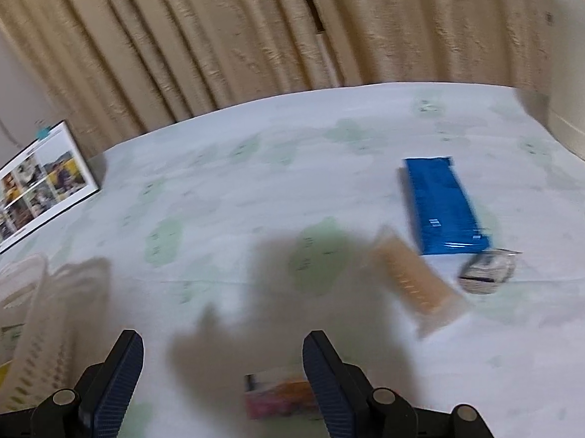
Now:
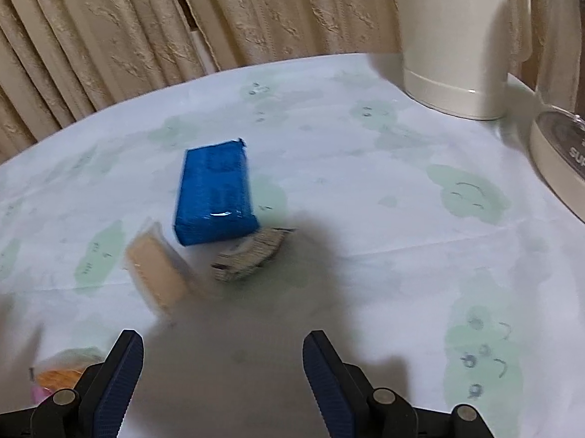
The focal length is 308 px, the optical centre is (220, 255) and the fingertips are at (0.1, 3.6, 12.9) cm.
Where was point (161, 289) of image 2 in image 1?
[434, 294]
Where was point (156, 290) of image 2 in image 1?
[428, 295]
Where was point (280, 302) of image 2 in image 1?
[516, 315]
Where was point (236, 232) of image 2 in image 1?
[474, 247]
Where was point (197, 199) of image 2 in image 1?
[438, 210]
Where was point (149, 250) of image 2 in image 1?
[405, 255]
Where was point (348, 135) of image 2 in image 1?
[525, 170]
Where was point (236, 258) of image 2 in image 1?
[493, 273]
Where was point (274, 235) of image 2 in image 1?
[508, 255]
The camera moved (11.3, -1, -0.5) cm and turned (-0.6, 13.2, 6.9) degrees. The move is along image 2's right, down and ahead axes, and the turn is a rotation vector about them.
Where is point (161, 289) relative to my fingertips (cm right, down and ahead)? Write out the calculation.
Match in image 1: (434, 294)
Lens distortion: too large to triangulate
Depth by eye ≈ 16.1 cm
Right of the camera = (x − centre x) × depth / focal length = (161 − 220) × 16.1 / 308 = -3.1 cm
Down from the camera = (y − centre y) × depth / focal length = (289 − 255) × 16.1 / 308 = 1.8 cm
Offset = (right, down, depth) − fingertips = (-3.1, 1.8, 16.1) − (0.1, 3.6, 12.9) = (-3.2, -1.8, 3.2) cm
Is that point where the fingertips would close? no
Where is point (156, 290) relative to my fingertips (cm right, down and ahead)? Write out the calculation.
Match in image 1: (428, 295)
Lens distortion: too large to triangulate
Depth by eye ≈ 16.1 cm
Right of the camera ≈ -3.5 cm
Down from the camera ≈ 1.8 cm
Offset = (right, down, depth) − fingertips = (-3.5, 1.8, 16.1) − (0.1, 3.6, 12.9) = (-3.6, -1.8, 3.2) cm
Is that point where the fingertips would close? no
